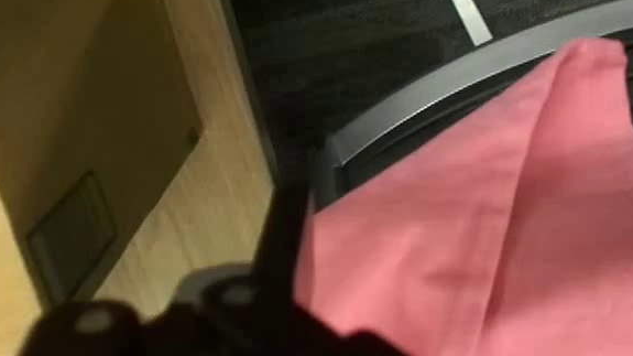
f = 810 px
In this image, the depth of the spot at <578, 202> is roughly 23 cm.
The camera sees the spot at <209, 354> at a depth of 11 cm.
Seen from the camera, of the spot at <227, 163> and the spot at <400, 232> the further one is the spot at <227, 163>.
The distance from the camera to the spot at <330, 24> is 129 cm.
